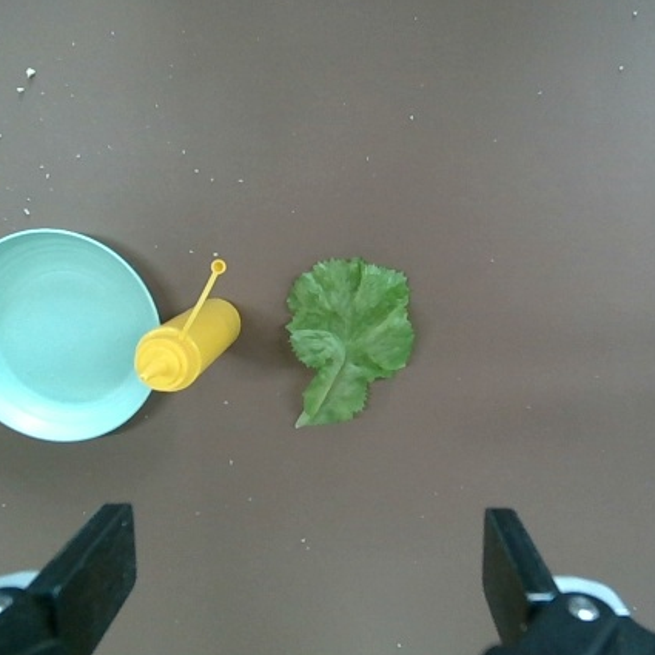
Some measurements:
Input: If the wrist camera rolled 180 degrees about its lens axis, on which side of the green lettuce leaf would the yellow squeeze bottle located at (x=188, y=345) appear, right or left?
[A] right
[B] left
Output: A
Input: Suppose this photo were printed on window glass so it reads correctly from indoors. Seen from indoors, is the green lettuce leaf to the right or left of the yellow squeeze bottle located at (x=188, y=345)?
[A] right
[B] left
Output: A
